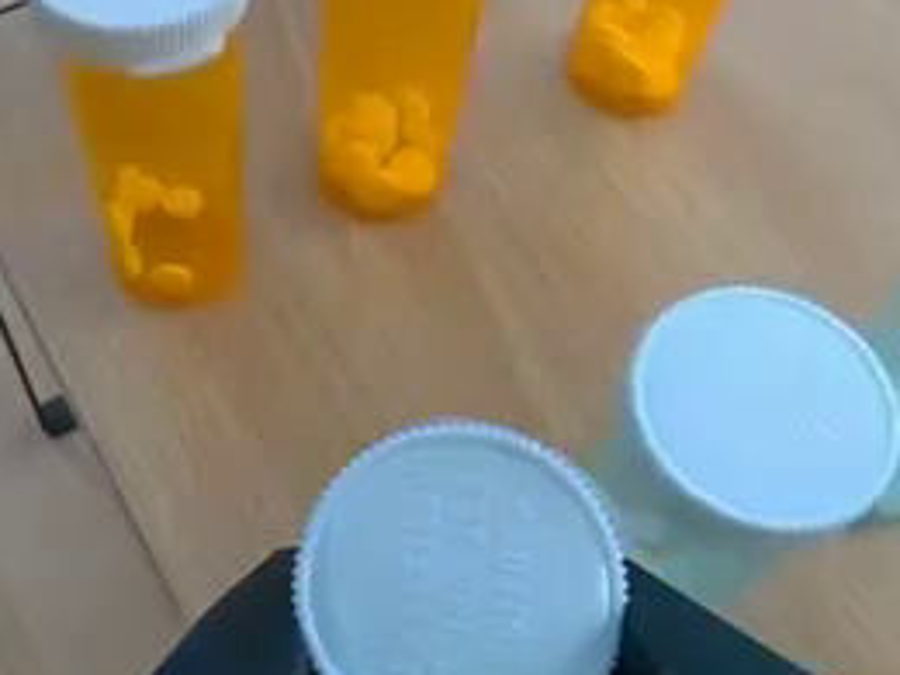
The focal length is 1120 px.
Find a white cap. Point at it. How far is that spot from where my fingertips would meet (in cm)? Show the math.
Where the fingertips would meet: pixel (449, 591), depth ~ 10.9 cm
White cap: pixel (462, 565), depth ~ 8.5 cm
Forward = object depth - fingertip depth = 8.5 - 10.9 = -2.4 cm
Right of the fingertips ~ -0.1 cm
Down from the fingertips ~ -0.6 cm
Total distance = sqrt(forward**2 + right**2 + down**2) = sqrt((-2.4)**2 + (-0.1)**2 + (-0.6)**2) = 2.5 cm
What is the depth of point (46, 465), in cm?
32.3
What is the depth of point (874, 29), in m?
0.21
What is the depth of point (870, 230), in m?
0.19
